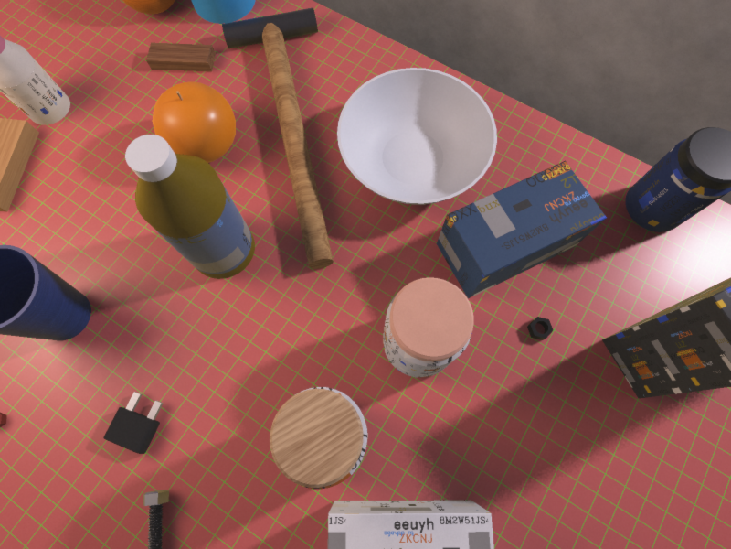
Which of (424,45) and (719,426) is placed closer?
(719,426)

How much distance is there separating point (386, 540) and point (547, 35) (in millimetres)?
806

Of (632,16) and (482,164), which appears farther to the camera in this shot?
(632,16)

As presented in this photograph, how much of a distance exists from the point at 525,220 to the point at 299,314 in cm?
23.1

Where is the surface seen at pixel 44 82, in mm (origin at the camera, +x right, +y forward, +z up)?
(-345, 499, 206)

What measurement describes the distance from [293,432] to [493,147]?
0.329m

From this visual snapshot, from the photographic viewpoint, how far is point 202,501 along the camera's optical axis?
40.7 centimetres

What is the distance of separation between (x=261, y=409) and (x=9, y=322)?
213 mm

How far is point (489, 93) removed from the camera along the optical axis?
0.544 m

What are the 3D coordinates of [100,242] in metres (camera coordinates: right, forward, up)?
(-0.278, 0.487, 0.034)

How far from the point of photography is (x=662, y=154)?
2.813 feet

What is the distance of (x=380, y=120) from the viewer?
0.517 meters

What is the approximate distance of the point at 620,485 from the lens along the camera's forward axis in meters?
0.409

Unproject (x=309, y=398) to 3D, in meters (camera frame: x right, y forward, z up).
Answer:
(-0.038, 0.313, -0.083)

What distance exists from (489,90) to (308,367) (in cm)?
37.9

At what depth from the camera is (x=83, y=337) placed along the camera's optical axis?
45.4 cm

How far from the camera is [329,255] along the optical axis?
0.458 meters

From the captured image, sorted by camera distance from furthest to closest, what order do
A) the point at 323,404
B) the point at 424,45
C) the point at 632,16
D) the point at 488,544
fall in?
the point at 424,45
the point at 632,16
the point at 488,544
the point at 323,404

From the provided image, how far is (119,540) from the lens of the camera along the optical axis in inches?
15.65

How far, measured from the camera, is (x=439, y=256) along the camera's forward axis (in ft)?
1.571

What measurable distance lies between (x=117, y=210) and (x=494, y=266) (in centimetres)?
39.5

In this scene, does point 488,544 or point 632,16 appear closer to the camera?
point 488,544

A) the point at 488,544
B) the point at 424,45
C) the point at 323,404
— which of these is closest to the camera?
the point at 323,404
